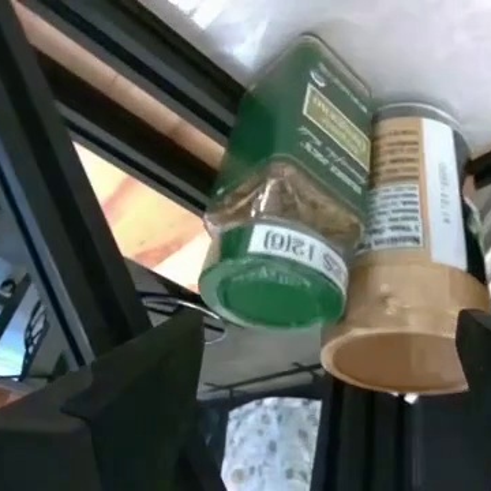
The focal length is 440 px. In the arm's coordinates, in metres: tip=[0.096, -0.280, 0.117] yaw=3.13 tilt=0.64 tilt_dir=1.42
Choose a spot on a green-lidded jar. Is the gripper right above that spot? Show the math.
Green-lidded jar: pixel (287, 191)
Where the gripper would land: (341, 159)
Offset right in the image ~ -0.016 m
Offset up in the image ~ 0.002 m
Image right, in the arm's axes = (cos(yaw), sin(yaw)) = (cos(3.13), sin(3.13)) = (-1.000, 0.012)
Image up, in the arm's axes = (-sin(yaw), cos(yaw)) = (-0.012, -1.000)
Move = offset right * image right + offset up * image up = -0.016 * (-1.000, 0.012) + 0.002 * (-0.012, -1.000) = (0.016, -0.002) m
Goal = tip + move = (0.096, -0.280) + (0.016, -0.002) = (0.112, -0.282) m
Distance to move = sqrt(0.016**2 + (-0.002)**2) = 0.016 m
Lined up (within 0.02 m)? 0.016 < 0.02, so yes
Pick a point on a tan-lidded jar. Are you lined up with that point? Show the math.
Tan-lidded jar: pixel (411, 246)
Where the gripper would land: (341, 159)
Offset right in the image ~ 0.025 m
Offset up in the image ~ -0.019 m
Image right, in the arm's axes = (cos(yaw), sin(yaw)) = (cos(3.13), sin(3.13)) = (-1.000, 0.012)
Image up, in the arm's axes = (-sin(yaw), cos(yaw)) = (-0.012, -1.000)
Move = offset right * image right + offset up * image up = 0.025 * (-1.000, 0.012) + (-0.019) * (-0.012, -1.000) = (-0.025, 0.019) m
Goal = tip + move = (0.096, -0.280) + (-0.025, 0.019) = (0.071, -0.261) m
Distance to move = sqrt((-0.025)**2 + 0.019**2) = 0.031 m
Lined up (within 0.02 m)? 0.031 >= 0.02, so no
